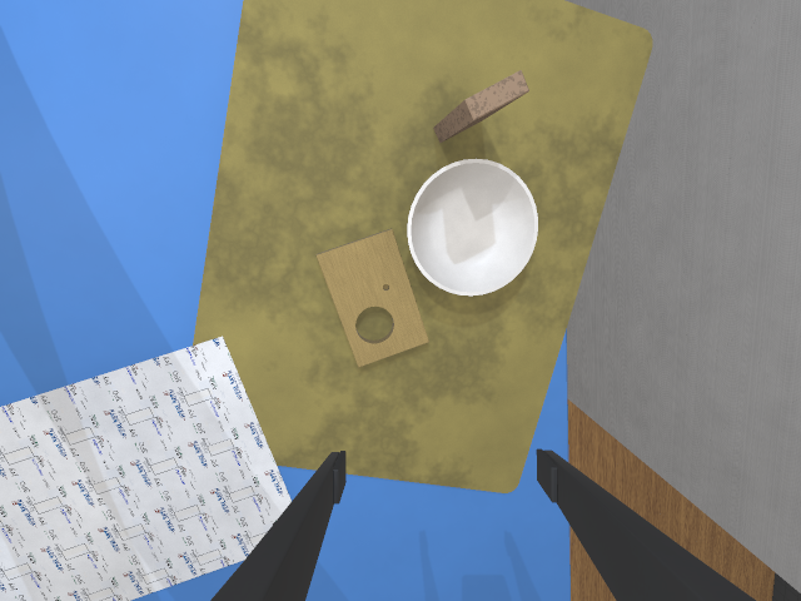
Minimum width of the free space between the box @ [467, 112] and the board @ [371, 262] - 8 cm
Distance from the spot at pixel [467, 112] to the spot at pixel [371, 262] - 14 cm
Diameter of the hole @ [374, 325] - 3 cm
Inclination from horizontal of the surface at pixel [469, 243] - 0 deg
